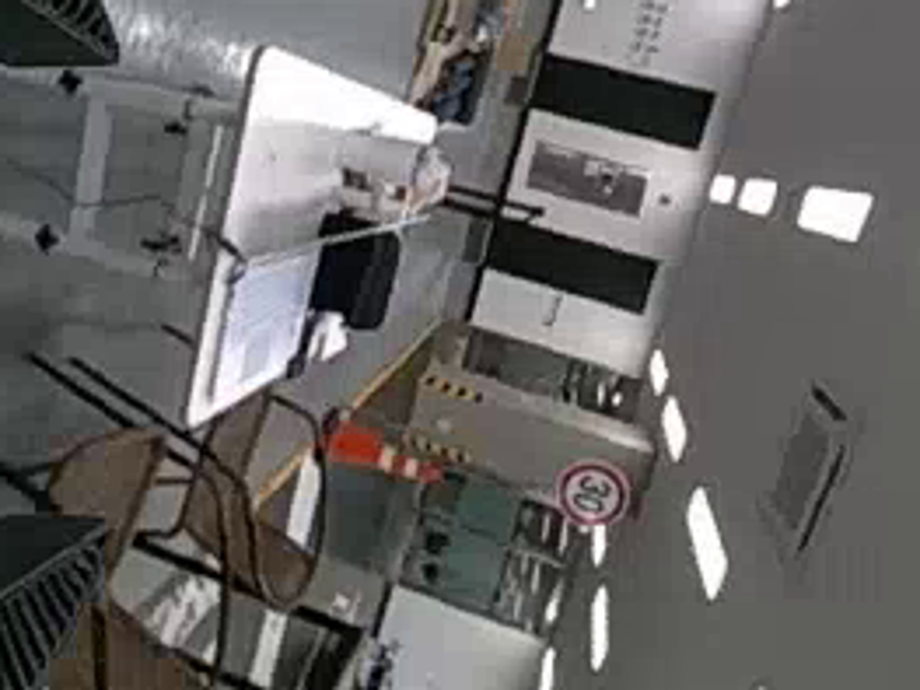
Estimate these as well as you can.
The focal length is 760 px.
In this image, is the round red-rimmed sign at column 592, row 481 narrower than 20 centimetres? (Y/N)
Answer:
N.
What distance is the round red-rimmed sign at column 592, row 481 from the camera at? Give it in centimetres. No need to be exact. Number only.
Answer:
484
